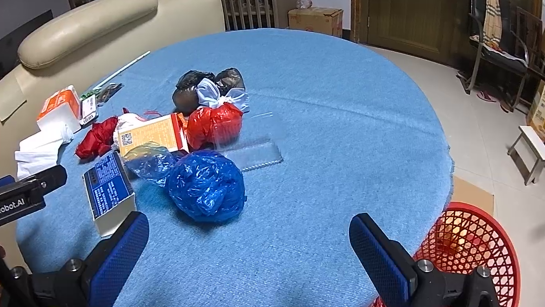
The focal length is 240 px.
Actual length of the knotted red plastic bag at pixel 218,124, please. Answer in centimeters. Answer in JSON. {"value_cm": 7.0}
How about the knotted red plastic bag at pixel 218,124, does it exceed 10 cm across? Answer in JSON. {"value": false}
Where along the depth axis is the blue plastic bag at pixel 204,183, counting from the camera in centimeters? Answer in JSON. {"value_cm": 20.1}
Tell me if the blue plastic bag at pixel 204,183 would slide into a 5 cm opening without touching the sides. Answer in JSON. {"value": false}
Tell me the distance from the camera to the knotted red plastic bag at pixel 218,124. Answer in centimeters. Answer in JSON. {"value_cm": 29.1}
